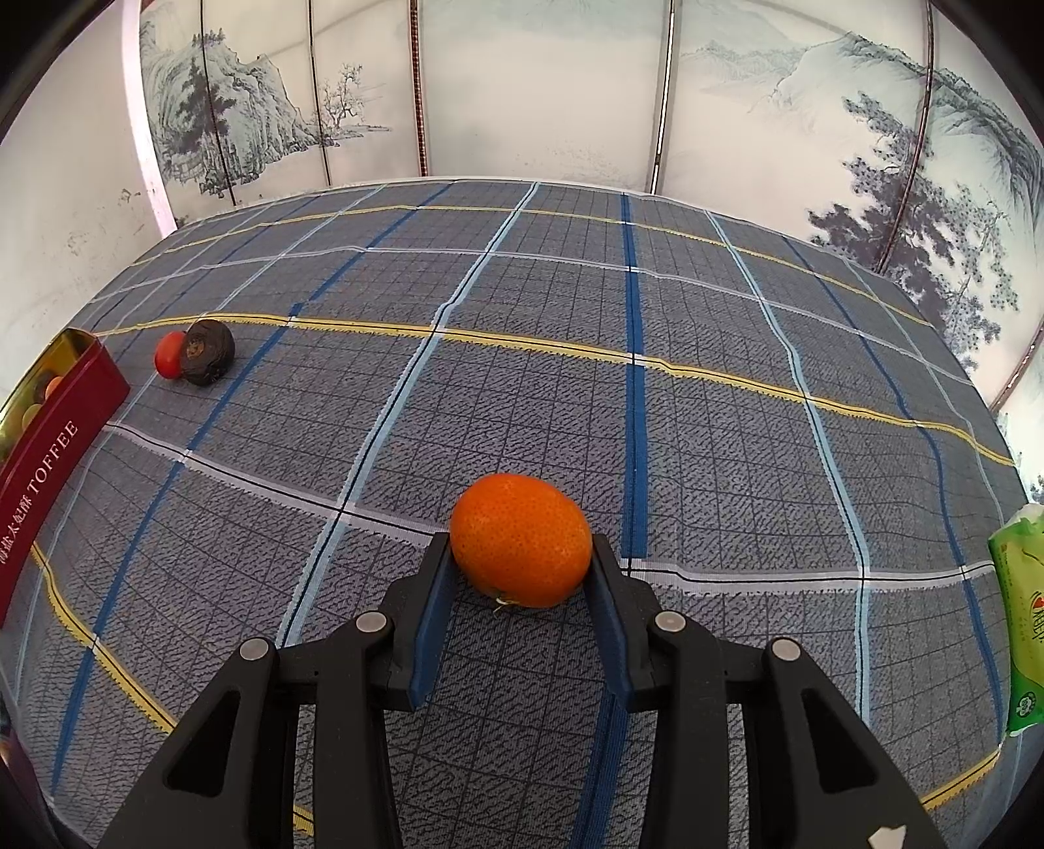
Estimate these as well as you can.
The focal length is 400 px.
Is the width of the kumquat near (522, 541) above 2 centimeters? Yep.
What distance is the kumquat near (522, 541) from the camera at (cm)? ~9.5 centimeters.
